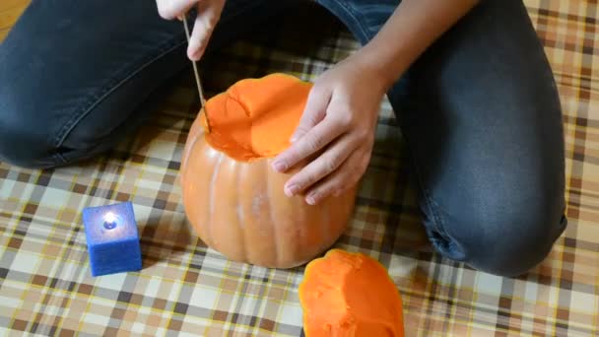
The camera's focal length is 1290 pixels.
lens-to-pixel column 80, row 112 distance (metres)	1.5
distance the pumpkin at column 251, row 181 to the blue candle at column 112, row 238 (metres)	0.2
3D dist pixel column 80, row 112 to pixel column 361, row 97 (metres)	0.4
spatial distance pixel column 85, row 184 to pixel column 261, row 124 (metres)	0.3
